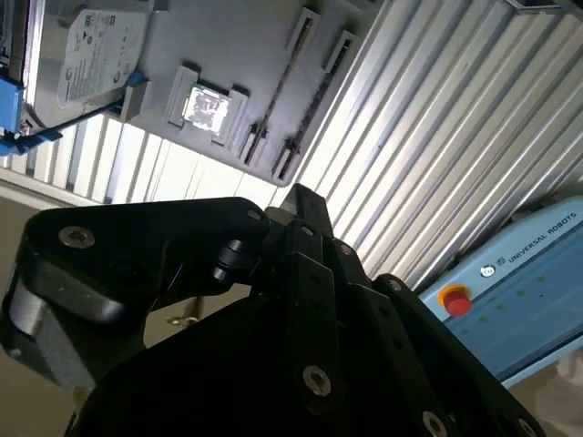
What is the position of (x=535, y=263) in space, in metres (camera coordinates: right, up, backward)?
(0.276, -0.052, -0.403)

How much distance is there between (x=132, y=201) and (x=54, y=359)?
35.3 cm

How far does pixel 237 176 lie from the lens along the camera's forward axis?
14.87 inches

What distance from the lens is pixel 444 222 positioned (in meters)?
0.415

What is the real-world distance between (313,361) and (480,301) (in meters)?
0.434

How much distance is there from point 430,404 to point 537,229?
394mm

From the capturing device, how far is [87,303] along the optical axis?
0.065 metres

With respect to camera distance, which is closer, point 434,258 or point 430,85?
point 430,85

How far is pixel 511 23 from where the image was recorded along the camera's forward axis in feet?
1.025

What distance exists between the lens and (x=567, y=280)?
16.42 inches

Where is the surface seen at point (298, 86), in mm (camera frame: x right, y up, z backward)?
(7, 119, -326)

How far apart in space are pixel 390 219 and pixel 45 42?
342mm

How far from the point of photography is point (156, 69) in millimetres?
317

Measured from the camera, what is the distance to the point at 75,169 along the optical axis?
0.370 metres

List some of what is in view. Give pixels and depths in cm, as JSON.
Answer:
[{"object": "light blue box", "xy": [533, 274], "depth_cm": 41.2}]

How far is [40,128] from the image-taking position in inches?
8.40

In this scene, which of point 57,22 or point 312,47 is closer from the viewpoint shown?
point 57,22

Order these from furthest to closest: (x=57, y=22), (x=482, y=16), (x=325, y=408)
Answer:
(x=482, y=16) > (x=57, y=22) > (x=325, y=408)
